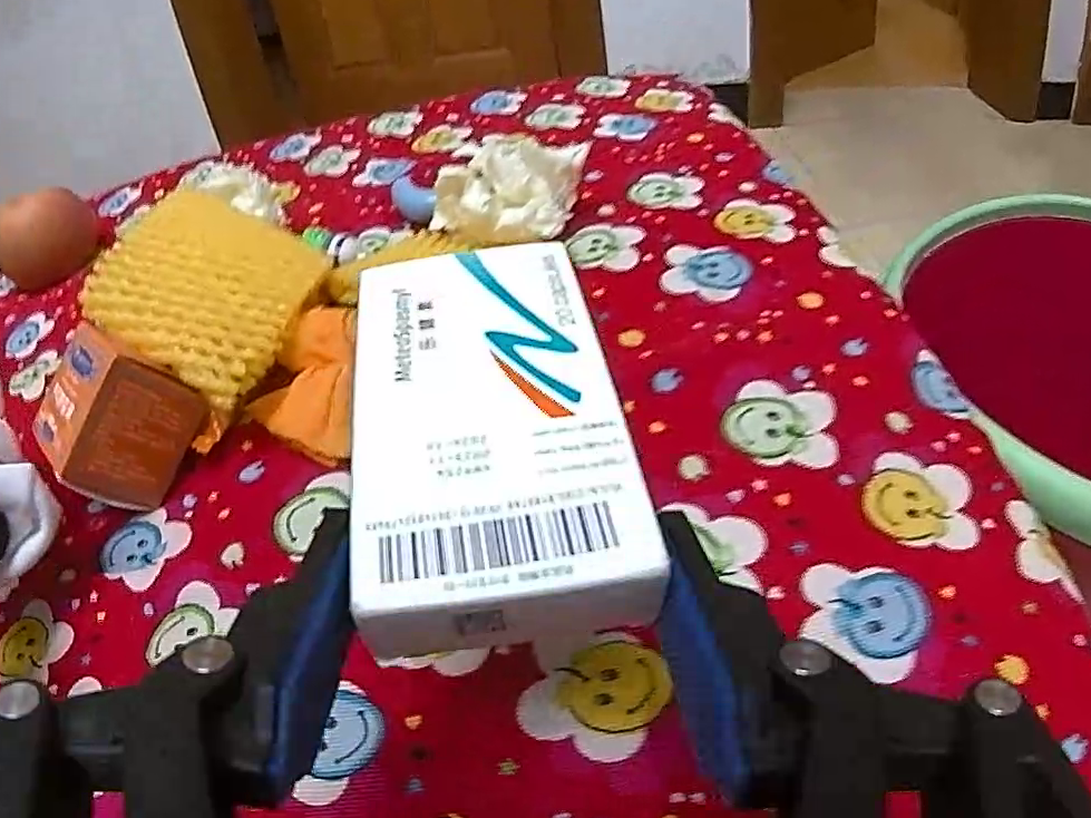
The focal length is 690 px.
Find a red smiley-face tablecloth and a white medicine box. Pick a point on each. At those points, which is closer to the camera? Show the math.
Red smiley-face tablecloth: at (780, 473), depth ≈ 19.3 cm
White medicine box: at (496, 428), depth ≈ 11.7 cm
Depths: 11.7 < 19.3
Closer to the camera: white medicine box
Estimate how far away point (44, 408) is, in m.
0.210
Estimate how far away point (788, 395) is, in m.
0.216
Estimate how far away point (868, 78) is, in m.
1.780
